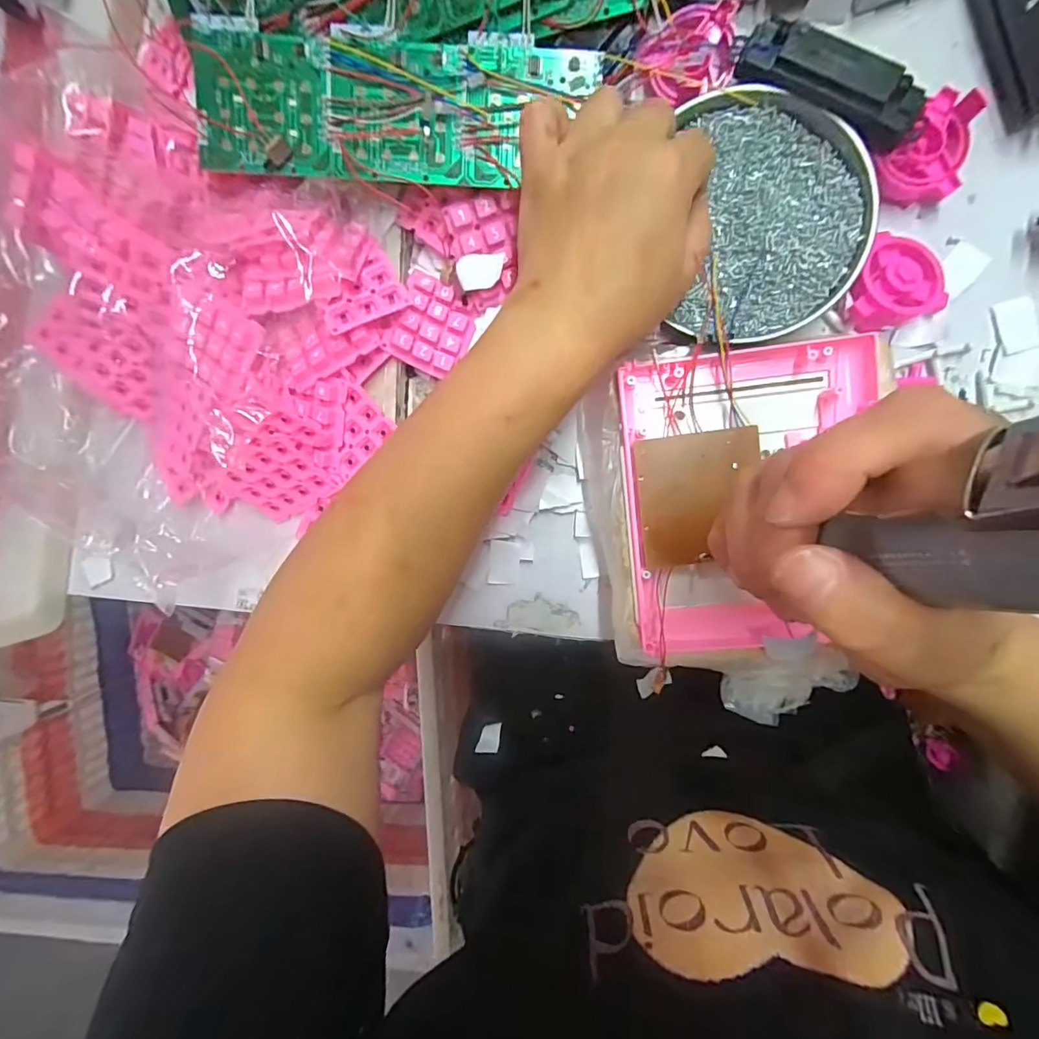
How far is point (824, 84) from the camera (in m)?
0.25
